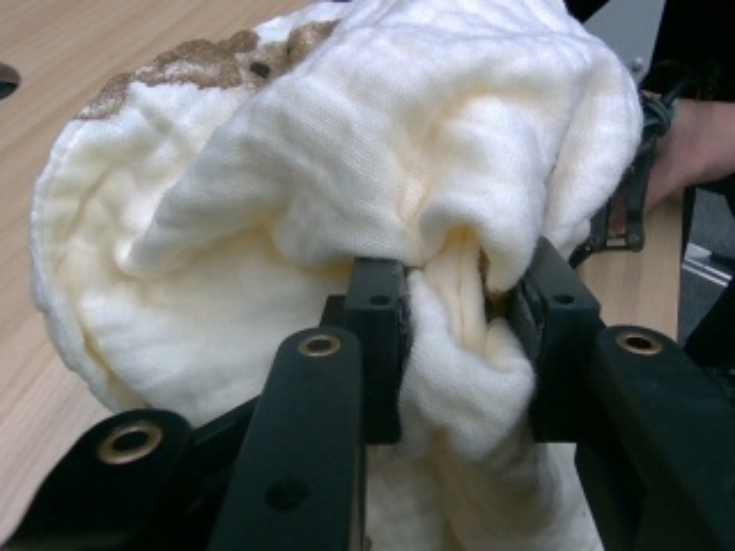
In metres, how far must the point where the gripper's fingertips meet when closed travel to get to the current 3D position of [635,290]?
0.280

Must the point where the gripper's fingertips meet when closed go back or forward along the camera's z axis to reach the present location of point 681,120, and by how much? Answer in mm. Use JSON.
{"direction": "forward", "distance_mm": 179}

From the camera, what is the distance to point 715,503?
4.5 centimetres

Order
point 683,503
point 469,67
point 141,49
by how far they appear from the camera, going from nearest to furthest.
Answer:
point 683,503
point 469,67
point 141,49

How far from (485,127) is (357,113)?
25mm

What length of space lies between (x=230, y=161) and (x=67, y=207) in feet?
0.163

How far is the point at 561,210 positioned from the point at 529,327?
1.44 inches

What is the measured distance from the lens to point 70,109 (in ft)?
1.218

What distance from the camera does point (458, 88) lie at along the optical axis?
0.095 metres

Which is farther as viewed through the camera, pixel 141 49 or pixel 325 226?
pixel 141 49

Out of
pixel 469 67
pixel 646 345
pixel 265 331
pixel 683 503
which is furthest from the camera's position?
pixel 265 331

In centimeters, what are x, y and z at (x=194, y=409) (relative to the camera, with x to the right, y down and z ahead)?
(-4.0, 3.1, 11.9)

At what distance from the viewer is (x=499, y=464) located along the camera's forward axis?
8.4 cm

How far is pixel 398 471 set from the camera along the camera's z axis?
0.100 meters

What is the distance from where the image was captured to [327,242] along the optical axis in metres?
0.101

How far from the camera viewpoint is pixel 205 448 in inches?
2.56

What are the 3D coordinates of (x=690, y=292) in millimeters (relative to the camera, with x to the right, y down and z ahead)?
(725, 39, 1055)

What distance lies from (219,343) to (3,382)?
207mm

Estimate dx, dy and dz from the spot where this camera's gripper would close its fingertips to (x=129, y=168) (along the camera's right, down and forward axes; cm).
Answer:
(-8.0, -2.9, 2.2)

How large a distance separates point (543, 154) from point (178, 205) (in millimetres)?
77

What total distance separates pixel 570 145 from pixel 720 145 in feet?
0.879

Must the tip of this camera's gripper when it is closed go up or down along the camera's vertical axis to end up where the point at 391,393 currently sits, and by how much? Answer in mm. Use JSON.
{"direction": "down", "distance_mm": 18}

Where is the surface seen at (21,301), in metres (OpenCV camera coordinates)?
(-0.187, 0.014, 0.287)

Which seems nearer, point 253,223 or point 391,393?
point 391,393

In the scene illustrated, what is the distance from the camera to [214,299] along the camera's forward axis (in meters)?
0.122

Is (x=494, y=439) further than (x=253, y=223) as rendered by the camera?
No

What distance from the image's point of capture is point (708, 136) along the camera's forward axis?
11.62 inches
